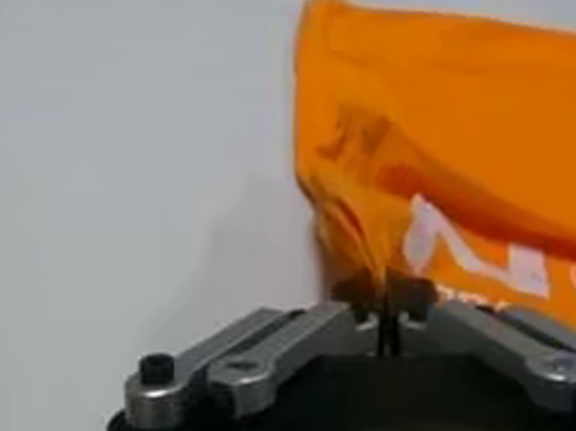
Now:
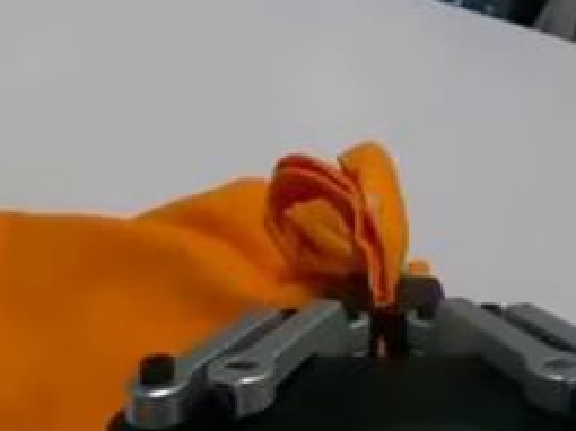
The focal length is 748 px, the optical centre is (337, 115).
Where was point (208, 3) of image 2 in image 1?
out of view
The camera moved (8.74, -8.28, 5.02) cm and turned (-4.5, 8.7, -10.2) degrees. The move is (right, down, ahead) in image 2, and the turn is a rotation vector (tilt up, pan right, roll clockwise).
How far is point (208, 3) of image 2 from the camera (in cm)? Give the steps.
Same point in image 1: out of view, so can't triangulate
Depth ≈ 53.5 cm
